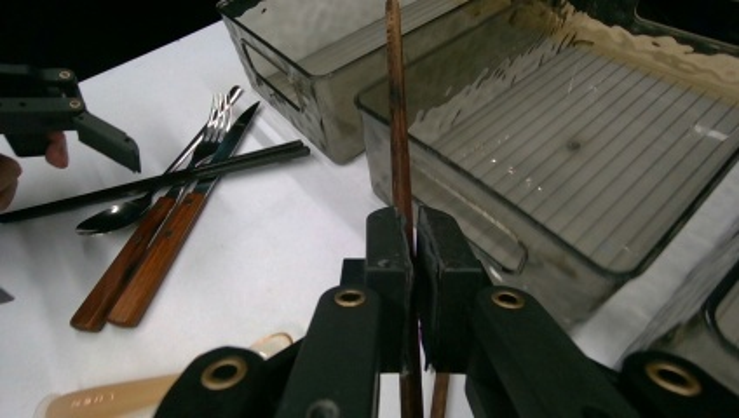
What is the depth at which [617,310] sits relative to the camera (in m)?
0.195

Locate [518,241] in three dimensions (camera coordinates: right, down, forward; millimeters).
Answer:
(64, 14, 161)

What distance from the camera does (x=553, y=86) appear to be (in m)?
0.309

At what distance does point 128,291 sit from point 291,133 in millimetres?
164

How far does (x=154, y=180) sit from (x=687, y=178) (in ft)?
1.198

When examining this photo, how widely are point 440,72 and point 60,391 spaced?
0.290 m

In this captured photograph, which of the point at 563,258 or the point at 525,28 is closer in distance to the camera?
the point at 563,258

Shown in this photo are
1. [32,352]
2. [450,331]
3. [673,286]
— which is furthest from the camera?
[32,352]

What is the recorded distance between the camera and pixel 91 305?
0.222 m

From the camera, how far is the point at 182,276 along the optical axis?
0.241m

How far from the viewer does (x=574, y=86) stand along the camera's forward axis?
306 mm

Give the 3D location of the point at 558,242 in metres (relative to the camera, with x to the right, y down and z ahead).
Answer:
(0.070, 0.013, 0.140)

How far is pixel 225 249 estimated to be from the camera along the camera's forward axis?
0.249m

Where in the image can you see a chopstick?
(398, 112)

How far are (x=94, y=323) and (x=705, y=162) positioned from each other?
0.390m

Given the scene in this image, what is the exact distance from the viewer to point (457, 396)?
0.181 meters

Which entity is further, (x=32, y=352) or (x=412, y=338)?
(x=32, y=352)

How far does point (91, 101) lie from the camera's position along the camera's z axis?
0.377 meters
